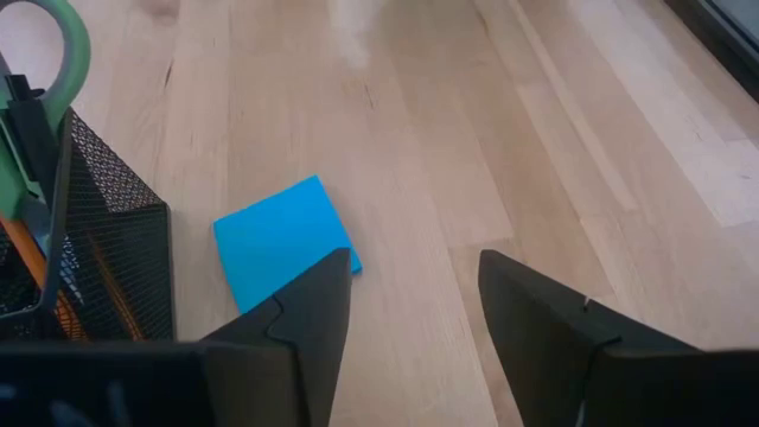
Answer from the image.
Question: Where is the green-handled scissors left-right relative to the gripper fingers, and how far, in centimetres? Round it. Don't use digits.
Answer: Fifteen centimetres left.

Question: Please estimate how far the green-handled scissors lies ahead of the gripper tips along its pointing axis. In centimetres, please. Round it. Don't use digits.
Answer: Seven centimetres.

